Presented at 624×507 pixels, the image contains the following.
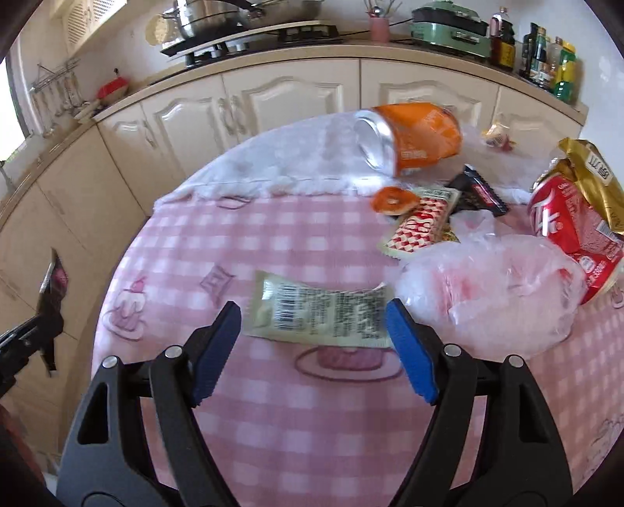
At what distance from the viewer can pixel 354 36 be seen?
68.5 cm

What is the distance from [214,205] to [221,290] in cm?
8.8

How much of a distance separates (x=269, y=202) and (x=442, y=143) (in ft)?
0.513

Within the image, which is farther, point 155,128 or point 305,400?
point 155,128

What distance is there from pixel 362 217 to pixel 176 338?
15.0cm

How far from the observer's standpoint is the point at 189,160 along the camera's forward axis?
833mm

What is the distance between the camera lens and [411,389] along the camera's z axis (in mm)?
98

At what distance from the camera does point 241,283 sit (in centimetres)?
14.5

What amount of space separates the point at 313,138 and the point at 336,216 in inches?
5.09

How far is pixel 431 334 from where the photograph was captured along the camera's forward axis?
82 mm

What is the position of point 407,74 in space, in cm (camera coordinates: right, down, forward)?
(24.5, -45.5, 45.5)

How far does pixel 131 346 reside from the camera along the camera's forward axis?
0.395ft

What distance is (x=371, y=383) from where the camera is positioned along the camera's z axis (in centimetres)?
10.4

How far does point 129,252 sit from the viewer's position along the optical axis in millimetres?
174

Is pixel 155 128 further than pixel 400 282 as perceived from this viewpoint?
Yes

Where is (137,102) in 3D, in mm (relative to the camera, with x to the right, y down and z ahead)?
(-682, -571, 610)

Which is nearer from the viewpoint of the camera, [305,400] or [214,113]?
[305,400]

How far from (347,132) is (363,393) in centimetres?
26.0

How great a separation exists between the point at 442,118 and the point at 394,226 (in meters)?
0.122

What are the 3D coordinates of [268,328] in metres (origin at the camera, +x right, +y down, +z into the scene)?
(-0.024, 0.041, 0.126)

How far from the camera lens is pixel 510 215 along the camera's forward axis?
0.516 ft

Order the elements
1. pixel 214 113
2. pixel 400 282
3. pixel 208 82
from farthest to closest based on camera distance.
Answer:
1. pixel 214 113
2. pixel 208 82
3. pixel 400 282

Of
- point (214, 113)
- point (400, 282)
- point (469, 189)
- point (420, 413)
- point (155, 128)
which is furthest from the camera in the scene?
point (155, 128)
